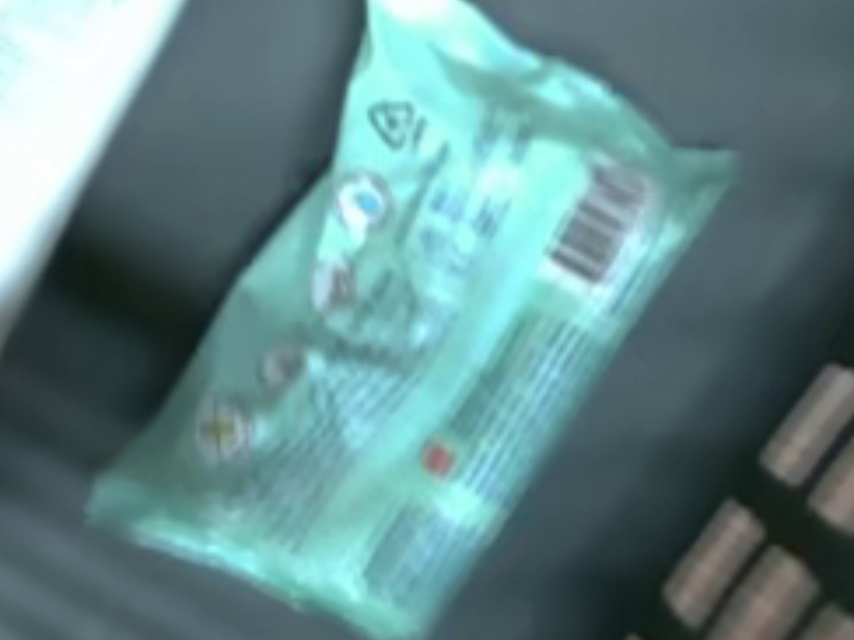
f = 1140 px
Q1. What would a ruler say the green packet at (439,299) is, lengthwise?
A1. Approximately 127 millimetres.

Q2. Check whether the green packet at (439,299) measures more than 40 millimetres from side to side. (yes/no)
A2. Yes

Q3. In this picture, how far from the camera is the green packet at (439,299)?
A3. Somewhere near 239 millimetres.

